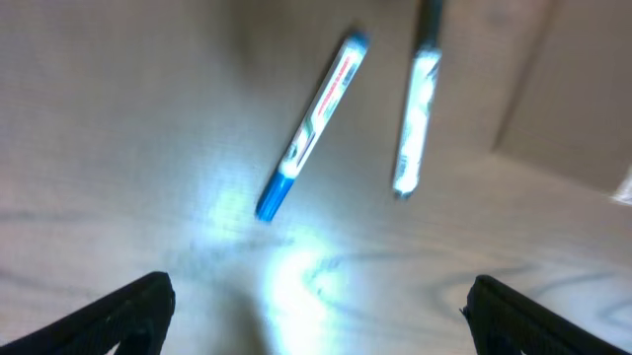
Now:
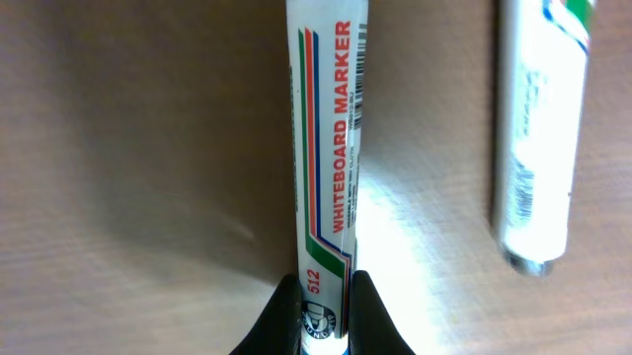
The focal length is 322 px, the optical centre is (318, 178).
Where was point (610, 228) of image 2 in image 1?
[438, 200]
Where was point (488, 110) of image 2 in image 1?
[397, 135]
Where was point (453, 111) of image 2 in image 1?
[385, 131]
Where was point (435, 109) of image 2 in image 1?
[379, 128]
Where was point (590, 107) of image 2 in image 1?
[432, 145]
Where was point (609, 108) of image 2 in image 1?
[439, 148]
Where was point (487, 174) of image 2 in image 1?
[393, 159]
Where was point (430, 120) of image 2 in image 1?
[377, 132]
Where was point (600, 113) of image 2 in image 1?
[436, 149]
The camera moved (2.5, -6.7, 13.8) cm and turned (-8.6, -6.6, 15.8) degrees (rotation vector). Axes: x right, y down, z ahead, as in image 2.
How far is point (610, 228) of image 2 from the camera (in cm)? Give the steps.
Same point in image 1: (438, 200)
Lens distortion: small
With the camera's turn undone = (438, 200) rotated by (8.6, 6.6, -15.8) degrees = (478, 111)
Parallax in x = 478 - 610 = -132 px
Pixels from centre = 478 - 318 = 160 px
Depth = (focal length × move right - pixels from centre × move ahead) / parallax = (322 × 2.5 - 160 × 13.8) / (-132) = (805 - 2208) / (-132) = -1403 / (-132) = 10.6 cm
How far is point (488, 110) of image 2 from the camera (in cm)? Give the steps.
Same point in image 1: (397, 135)
Lens distortion: small
With the camera's turn undone = (397, 135) rotated by (8.6, 6.6, -15.8) degrees = (418, 56)
Parallax in x = 418 - 488 = -70 px
Pixels from centre = 418 - 318 = 100 px
Depth = (focal length × move right - pixels from centre × move ahead) / parallax = (322 × 2.5 - 100 × 13.8) / (-70) = (805 - 1380) / (-70) = -575 / (-70) = 8.2 cm
